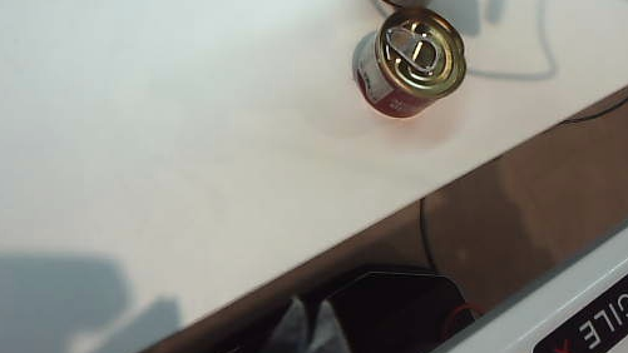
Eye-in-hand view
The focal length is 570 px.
The can seen at <411, 61>: how wide?
[1] 103 mm
[2] 63 mm
-> [2]
Checking: how far is the can seen at <411, 61> from my camera right now?
[1] 648 mm
[2] 302 mm
[3] 442 mm
[4] 950 mm
-> [2]
